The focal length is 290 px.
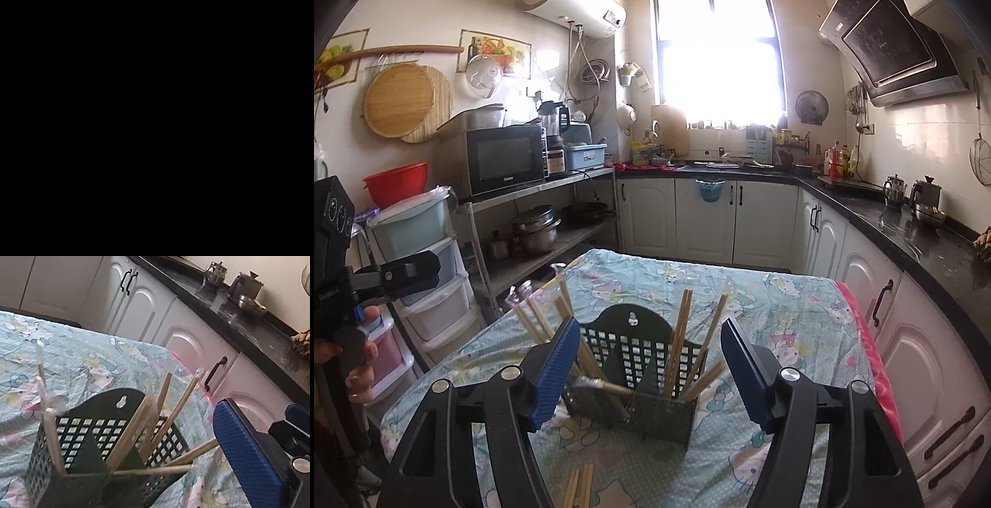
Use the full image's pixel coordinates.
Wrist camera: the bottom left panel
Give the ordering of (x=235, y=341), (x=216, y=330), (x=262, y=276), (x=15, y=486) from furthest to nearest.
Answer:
(x=262, y=276) > (x=216, y=330) > (x=235, y=341) > (x=15, y=486)

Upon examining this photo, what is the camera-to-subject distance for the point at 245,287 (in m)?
1.286

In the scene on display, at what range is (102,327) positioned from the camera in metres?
1.571

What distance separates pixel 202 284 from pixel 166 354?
0.680 m

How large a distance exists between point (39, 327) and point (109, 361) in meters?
0.193

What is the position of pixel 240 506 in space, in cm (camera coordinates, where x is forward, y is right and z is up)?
(47.6, 16.5, -23.2)

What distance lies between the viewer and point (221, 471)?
1.754 ft

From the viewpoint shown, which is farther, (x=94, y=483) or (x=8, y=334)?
(x=8, y=334)

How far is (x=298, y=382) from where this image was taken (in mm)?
638

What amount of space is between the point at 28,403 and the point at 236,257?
1466 mm

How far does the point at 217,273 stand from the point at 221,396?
2.450ft

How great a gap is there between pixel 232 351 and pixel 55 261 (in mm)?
1250

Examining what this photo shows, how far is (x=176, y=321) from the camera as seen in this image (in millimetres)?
1052

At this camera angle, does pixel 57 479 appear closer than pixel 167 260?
Yes

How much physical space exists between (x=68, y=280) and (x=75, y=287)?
77mm

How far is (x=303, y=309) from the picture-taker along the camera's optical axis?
1170 millimetres

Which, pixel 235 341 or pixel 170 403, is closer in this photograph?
pixel 170 403

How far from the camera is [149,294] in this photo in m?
1.216

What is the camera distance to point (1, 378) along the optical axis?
1.465 ft

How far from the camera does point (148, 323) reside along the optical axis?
1.197 metres

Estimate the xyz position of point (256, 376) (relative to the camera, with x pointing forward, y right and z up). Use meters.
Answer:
(0.751, 0.279, 0.006)

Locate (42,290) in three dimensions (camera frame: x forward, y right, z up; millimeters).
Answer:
(1608, -693, 567)

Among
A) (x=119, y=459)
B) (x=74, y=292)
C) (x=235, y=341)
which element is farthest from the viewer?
(x=74, y=292)
